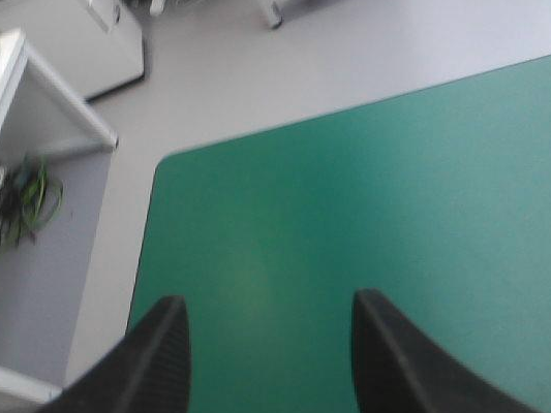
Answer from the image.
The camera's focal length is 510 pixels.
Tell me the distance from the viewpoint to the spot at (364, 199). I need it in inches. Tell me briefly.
The depth of the spot at (364, 199) is 23.6 inches.
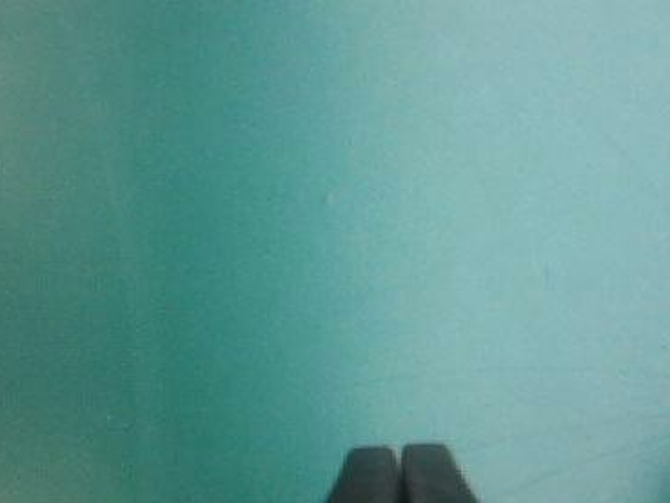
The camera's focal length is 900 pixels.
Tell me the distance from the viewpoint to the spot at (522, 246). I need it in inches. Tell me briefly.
The depth of the spot at (522, 246) is 12.7 inches.
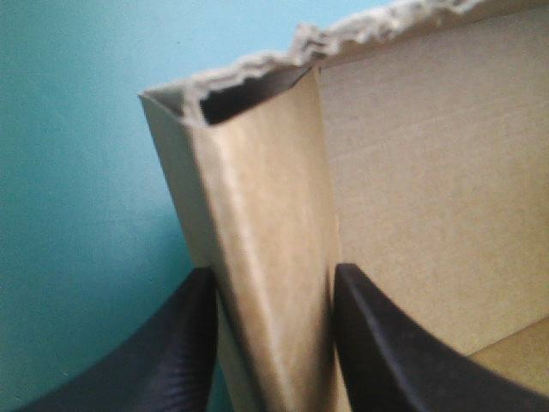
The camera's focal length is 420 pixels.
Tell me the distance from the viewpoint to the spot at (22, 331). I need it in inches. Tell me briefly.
The depth of the spot at (22, 331) is 10.7 inches.
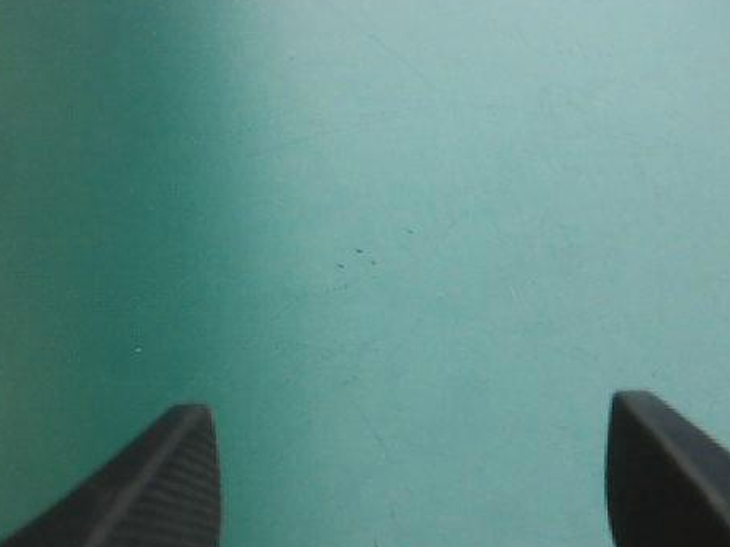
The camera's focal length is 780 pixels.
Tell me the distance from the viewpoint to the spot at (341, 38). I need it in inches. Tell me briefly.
The depth of the spot at (341, 38) is 18.6 inches.
